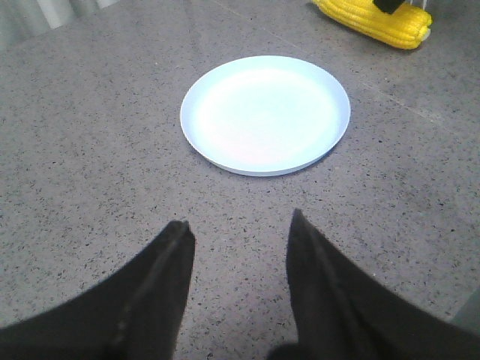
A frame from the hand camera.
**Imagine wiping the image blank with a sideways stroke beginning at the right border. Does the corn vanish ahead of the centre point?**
Yes.

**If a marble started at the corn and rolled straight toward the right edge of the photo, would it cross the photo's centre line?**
No.

